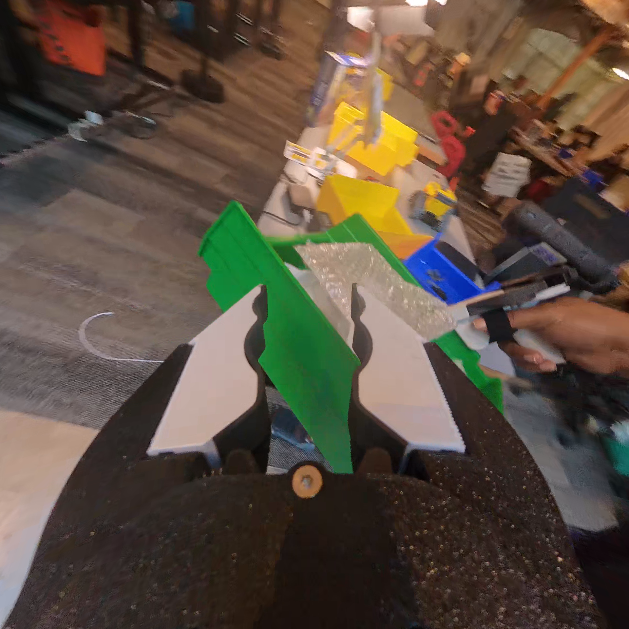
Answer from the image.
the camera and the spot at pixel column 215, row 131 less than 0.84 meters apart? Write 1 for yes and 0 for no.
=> 0
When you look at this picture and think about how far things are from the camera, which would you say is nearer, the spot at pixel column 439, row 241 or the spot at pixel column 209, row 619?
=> spot at pixel column 209, row 619
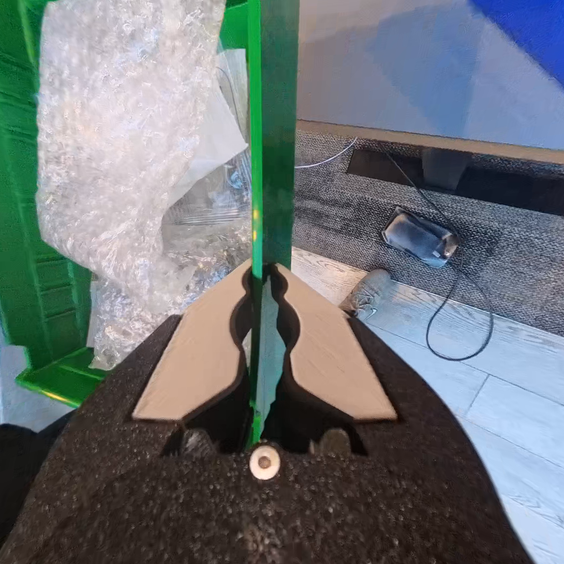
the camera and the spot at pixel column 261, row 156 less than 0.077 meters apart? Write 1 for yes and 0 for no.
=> 0
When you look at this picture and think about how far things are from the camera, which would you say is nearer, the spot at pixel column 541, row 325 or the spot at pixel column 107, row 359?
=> spot at pixel column 107, row 359
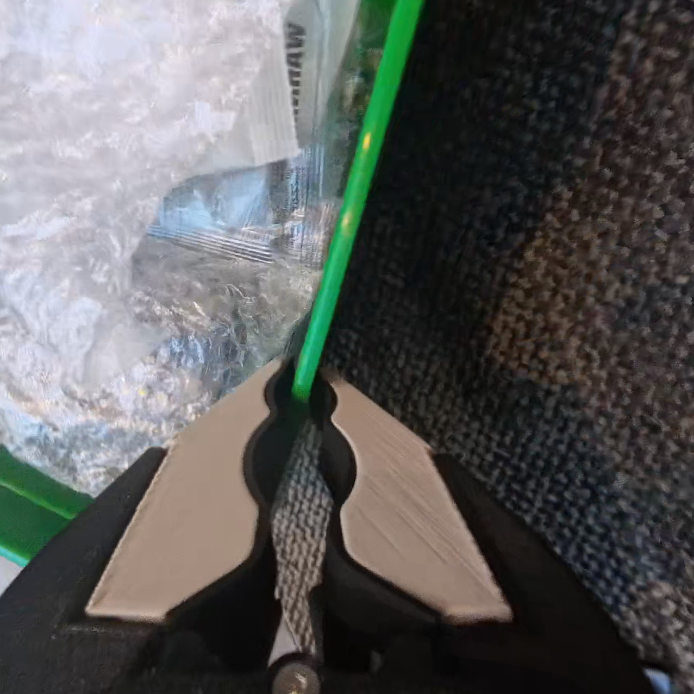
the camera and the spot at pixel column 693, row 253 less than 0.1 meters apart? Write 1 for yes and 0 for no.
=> 0
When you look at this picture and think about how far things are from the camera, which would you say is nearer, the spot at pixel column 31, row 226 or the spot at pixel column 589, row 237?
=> spot at pixel column 31, row 226
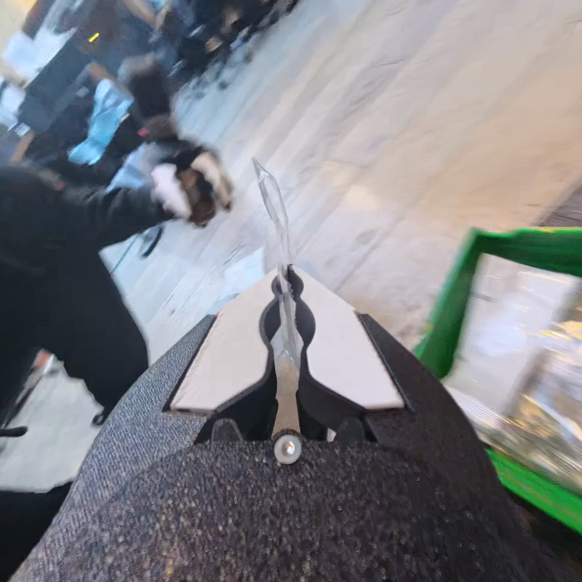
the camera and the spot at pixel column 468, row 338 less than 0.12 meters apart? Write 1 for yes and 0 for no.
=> 0
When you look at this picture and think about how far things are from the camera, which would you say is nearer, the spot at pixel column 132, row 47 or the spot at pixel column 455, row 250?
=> spot at pixel column 455, row 250
